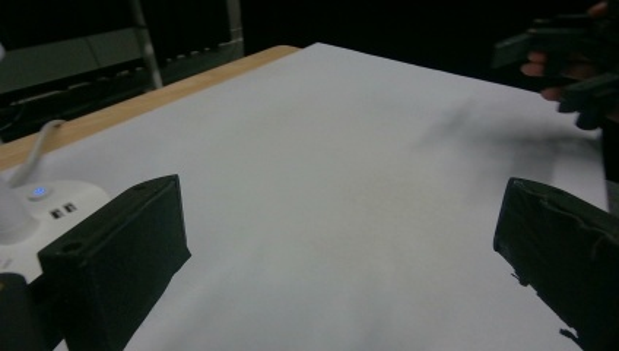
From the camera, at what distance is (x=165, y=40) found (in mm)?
1927

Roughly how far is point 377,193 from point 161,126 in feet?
0.884

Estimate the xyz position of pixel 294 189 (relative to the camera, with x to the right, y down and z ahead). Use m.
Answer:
(-0.013, 0.014, 0.303)

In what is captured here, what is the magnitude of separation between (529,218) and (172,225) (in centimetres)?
8.9

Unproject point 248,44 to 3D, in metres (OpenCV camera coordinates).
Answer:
(-0.264, -0.582, 1.409)

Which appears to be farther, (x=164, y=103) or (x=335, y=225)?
(x=164, y=103)

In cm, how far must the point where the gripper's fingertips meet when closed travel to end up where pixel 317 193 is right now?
18.7

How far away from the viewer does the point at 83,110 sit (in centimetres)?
148.8

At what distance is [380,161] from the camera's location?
1.128ft

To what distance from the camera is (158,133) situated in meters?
0.370

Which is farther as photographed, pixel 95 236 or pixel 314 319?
pixel 314 319

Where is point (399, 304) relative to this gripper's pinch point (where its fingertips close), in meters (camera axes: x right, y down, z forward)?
(0.051, 0.081, 0.100)

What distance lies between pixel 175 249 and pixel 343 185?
0.238m

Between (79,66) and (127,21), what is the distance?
290 mm

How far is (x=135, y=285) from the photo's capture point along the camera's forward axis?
6.8 centimetres

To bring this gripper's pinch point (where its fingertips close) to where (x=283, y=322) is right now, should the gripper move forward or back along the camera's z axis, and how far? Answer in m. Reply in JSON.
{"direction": "forward", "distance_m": 0.088}

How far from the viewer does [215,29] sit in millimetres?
2167

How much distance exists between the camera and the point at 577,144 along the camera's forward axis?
1.283 feet

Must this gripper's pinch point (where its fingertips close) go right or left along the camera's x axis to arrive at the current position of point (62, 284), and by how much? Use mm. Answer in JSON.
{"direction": "left", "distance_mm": 55}

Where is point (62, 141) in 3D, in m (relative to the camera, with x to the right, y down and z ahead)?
(-0.295, -0.041, 0.376)

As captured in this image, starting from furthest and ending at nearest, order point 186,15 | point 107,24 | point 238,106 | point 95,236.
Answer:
1. point 186,15
2. point 107,24
3. point 238,106
4. point 95,236

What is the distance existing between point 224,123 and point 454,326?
0.323 metres

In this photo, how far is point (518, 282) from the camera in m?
0.229

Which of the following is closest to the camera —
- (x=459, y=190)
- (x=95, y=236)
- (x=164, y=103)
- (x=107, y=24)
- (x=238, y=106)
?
(x=95, y=236)

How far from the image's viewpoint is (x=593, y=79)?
259 millimetres

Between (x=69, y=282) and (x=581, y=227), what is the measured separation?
0.099m

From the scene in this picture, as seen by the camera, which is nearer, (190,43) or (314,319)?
(314,319)
